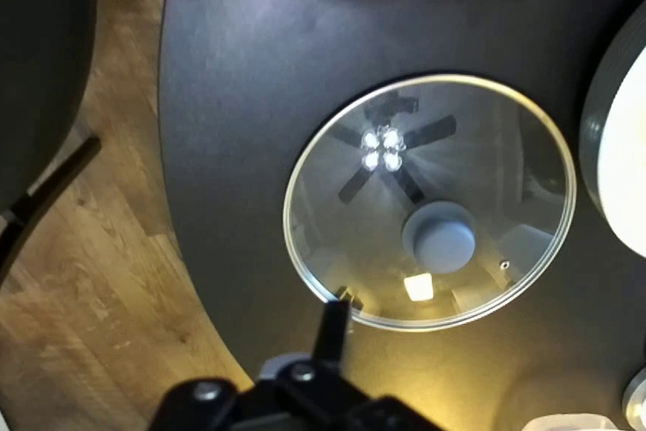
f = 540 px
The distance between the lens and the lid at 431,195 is 48.7 centimetres.
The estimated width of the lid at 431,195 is 26.2 centimetres.
